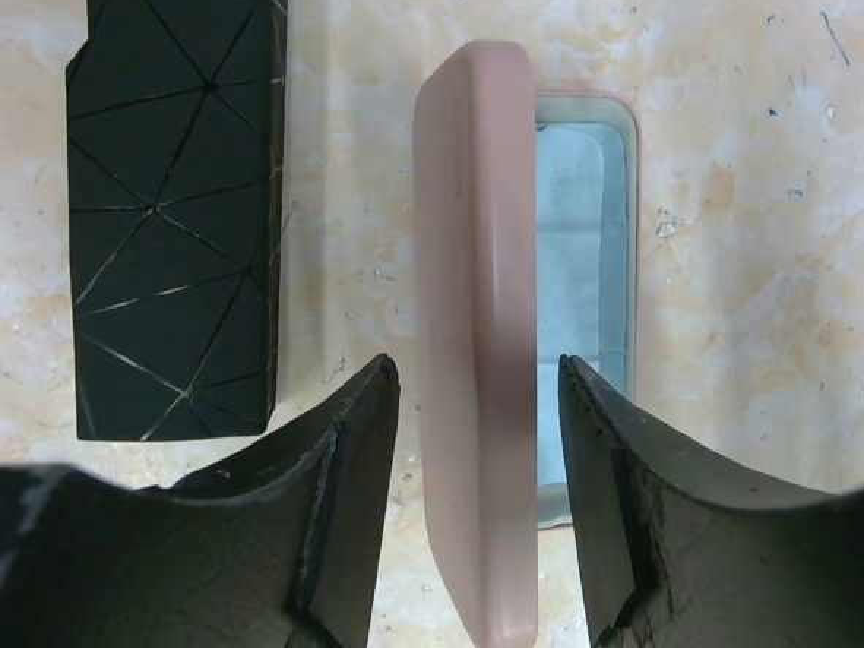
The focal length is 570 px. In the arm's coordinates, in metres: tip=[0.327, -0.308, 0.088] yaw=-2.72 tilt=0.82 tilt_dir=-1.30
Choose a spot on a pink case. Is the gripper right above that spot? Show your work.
Pink case: at (475, 341)
Going straight down, the gripper lands at: (478, 371)
Error right in the image ~ -0.003 m
Error up in the image ~ 0.010 m
Image right, in the arm's axes = (cos(yaw), sin(yaw)) = (cos(-2.72), sin(-2.72)) = (-0.912, -0.409)
Image up, in the arm's axes = (-sin(yaw), cos(yaw)) = (0.409, -0.912)
Move = error right * image right + error up * image up = -0.003 * (-0.912, -0.409) + 0.010 * (0.409, -0.912) = (0.007, -0.008) m
Target = tip + move = (0.327, -0.308) + (0.007, -0.008) = (0.334, -0.316) m
Distance to move = sqrt(0.007**2 + (-0.008)**2) = 0.011 m
Lined up (within 0.02 m)? 0.011 < 0.02, so yes
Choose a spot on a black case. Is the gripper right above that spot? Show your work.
Black case: at (176, 195)
Going straight down, the gripper lands at: (478, 371)
Error right in the image ~ -0.084 m
Error up in the image ~ 0.048 m
Image right, in the arm's axes = (cos(yaw), sin(yaw)) = (cos(-2.72), sin(-2.72)) = (-0.912, -0.409)
Image up, in the arm's axes = (-sin(yaw), cos(yaw)) = (0.409, -0.912)
Move = error right * image right + error up * image up = -0.084 * (-0.912, -0.409) + 0.048 * (0.409, -0.912) = (0.096, -0.009) m
Target = tip + move = (0.327, -0.308) + (0.096, -0.009) = (0.423, -0.317) m
Distance to move = sqrt(0.096**2 + (-0.009)**2) = 0.096 m
Lined up (within 0.02 m)? 0.096 >= 0.02, so no
